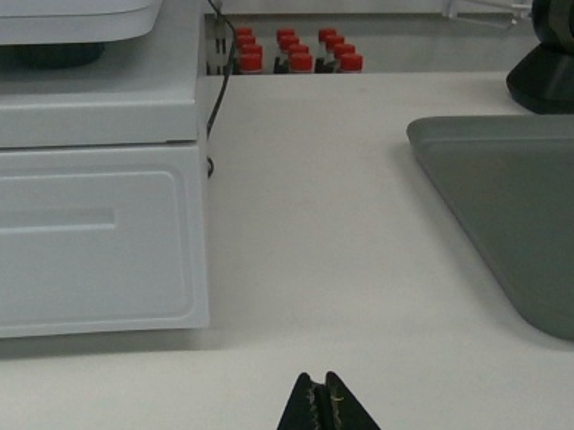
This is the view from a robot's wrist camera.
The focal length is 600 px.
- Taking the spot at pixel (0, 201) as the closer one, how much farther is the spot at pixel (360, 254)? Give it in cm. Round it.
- About 13 centimetres.
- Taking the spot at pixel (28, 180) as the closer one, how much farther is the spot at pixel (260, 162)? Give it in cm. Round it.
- About 25 centimetres.
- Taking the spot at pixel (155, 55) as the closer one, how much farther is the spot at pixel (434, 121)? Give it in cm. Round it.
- About 23 centimetres.
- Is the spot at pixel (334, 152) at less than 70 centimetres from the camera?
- Yep.
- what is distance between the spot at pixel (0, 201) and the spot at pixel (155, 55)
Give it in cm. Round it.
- About 9 centimetres.
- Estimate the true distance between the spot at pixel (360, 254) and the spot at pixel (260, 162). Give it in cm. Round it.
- About 14 centimetres.
